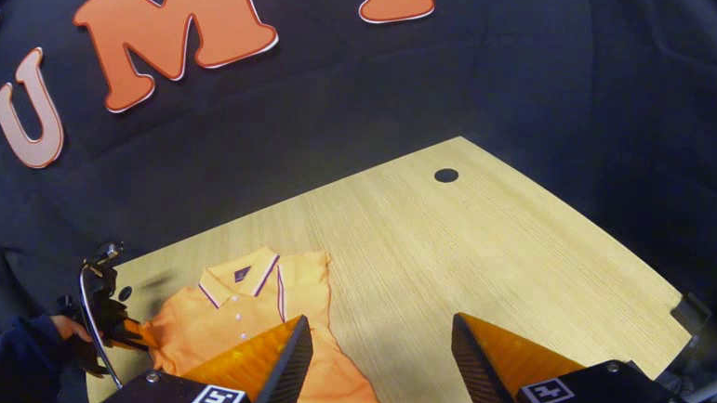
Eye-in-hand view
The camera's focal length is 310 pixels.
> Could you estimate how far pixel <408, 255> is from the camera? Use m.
That's 0.463m.
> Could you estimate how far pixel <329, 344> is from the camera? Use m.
That's 0.354m.
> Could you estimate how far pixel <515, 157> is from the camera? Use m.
That's 0.840m.
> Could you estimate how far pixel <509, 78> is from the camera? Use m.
That's 0.643m.
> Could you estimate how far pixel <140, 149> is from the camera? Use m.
That's 0.475m.
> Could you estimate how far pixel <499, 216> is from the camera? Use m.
That's 0.477m.
